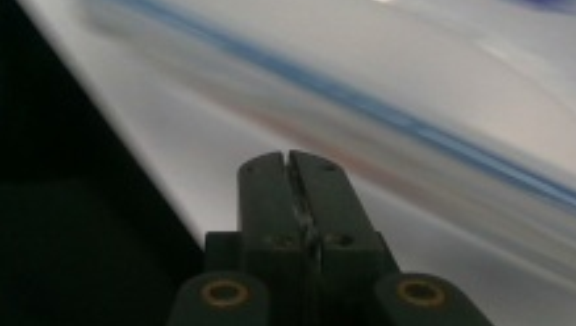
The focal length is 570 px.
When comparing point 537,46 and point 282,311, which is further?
point 537,46

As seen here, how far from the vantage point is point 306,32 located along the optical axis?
0.207 meters

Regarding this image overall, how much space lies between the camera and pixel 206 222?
0.632 feet

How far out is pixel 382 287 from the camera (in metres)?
0.075

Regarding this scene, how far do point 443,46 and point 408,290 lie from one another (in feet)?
0.478

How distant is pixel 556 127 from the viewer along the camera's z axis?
195 mm

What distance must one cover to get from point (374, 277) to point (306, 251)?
0.033 feet

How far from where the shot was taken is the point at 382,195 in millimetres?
194

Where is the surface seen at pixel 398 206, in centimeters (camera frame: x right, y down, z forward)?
(3.6, 1.4, 19.3)

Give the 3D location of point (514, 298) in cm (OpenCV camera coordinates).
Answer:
(6.9, 4.2, 18.3)

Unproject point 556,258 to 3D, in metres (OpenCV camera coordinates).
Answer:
(0.083, 0.030, 0.185)

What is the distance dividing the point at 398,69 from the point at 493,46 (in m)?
0.033

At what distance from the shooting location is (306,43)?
0.675ft

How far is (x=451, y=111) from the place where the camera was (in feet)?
0.648

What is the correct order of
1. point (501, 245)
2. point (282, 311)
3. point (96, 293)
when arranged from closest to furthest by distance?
point (282, 311), point (501, 245), point (96, 293)

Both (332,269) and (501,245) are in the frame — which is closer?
(332,269)

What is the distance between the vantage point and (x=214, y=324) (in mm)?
66

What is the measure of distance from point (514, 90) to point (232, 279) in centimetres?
15.5

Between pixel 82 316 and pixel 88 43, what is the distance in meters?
0.116

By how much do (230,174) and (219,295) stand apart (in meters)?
0.123

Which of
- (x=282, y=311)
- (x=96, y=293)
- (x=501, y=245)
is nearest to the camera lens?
(x=282, y=311)

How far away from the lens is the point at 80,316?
24.0 cm
